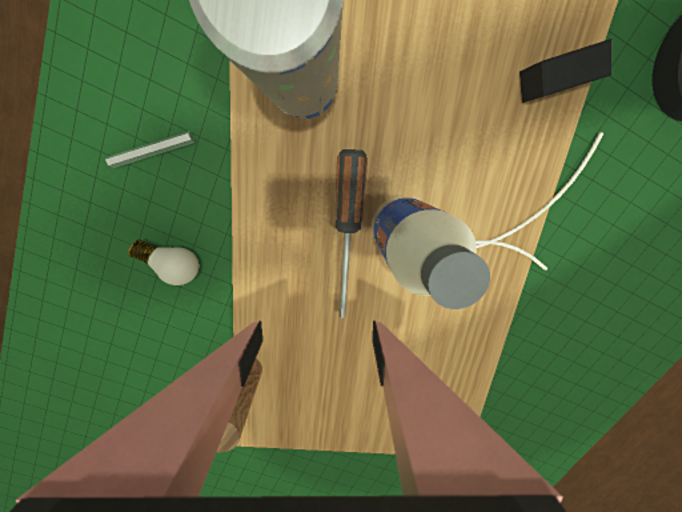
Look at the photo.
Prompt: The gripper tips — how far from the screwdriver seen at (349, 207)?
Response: That's about 11.8 cm.

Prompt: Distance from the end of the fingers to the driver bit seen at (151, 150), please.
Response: It's 20.2 cm.

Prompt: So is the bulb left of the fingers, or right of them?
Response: Confirmed: left.

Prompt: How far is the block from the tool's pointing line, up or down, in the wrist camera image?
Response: Move 13.6 cm up.

